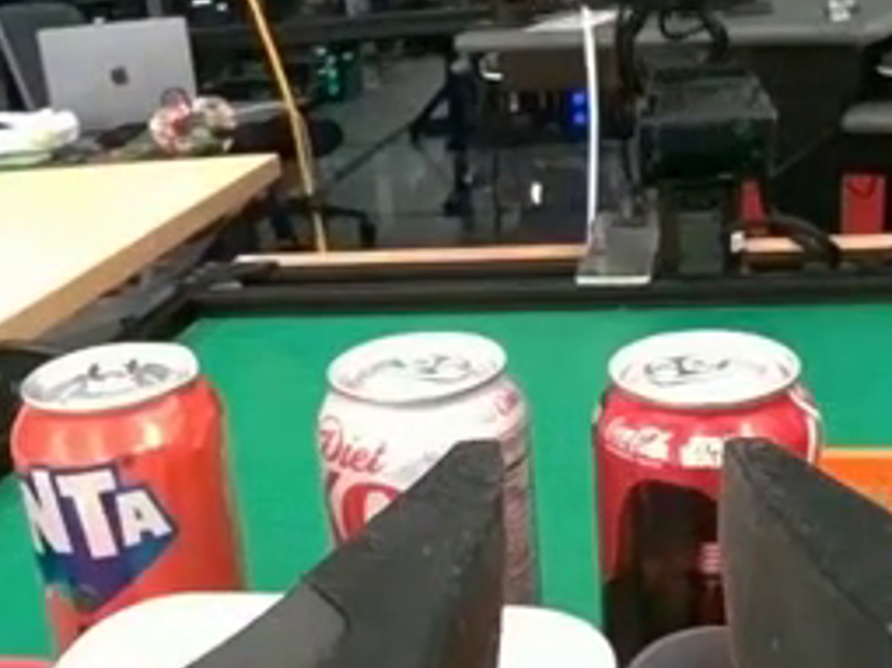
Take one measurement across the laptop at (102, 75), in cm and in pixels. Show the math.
Actual size ≈ 30.5 cm
Edge pixels: (48, 83), (193, 64)
Size in the image = sqrt((193 - 48)^2 + (83 - 64)^2) = 146 px
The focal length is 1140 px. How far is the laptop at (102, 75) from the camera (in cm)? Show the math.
Depth = focal length * actual size / size in the image = 1140 * 30.5 / 146 = 238.2 cm
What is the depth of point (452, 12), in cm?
374.7
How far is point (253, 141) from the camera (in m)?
2.33
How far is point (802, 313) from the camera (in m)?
0.72
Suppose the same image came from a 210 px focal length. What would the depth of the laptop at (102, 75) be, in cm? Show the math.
Depth = focal length * actual size / size in the image = 210 * 30.5 / 146 = 43.9 cm
